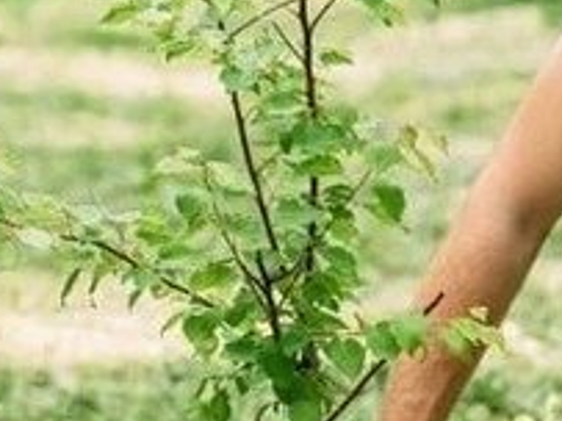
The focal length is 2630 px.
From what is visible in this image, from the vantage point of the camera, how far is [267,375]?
10.8 ft

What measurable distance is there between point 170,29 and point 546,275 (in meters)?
3.52

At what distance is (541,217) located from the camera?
3.73 metres

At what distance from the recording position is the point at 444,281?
12.3 ft

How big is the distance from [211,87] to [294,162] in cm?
698

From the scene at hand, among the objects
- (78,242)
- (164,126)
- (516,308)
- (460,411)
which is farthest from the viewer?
(164,126)

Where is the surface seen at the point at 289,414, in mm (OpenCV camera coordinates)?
(10, 257, 3316)

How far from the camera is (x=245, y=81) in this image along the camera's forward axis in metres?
3.16

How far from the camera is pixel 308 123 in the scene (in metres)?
3.21

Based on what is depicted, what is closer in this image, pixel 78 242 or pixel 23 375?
pixel 78 242

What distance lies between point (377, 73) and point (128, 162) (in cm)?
179

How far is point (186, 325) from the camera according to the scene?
326 cm

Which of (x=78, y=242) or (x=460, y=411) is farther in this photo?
(x=460, y=411)

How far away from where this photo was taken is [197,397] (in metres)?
3.26

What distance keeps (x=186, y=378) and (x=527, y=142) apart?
1.98 m

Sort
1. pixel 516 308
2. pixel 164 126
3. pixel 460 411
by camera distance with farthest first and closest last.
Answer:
pixel 164 126, pixel 516 308, pixel 460 411

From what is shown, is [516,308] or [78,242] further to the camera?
[516,308]

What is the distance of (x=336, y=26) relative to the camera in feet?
37.4

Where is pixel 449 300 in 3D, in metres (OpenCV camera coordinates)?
(0.24, 0.13, 3.74)

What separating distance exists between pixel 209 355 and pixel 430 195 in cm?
442

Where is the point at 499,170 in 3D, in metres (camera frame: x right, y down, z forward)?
(0.31, -0.06, 3.75)

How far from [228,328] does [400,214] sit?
0.27 m

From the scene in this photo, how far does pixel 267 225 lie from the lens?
3.25m
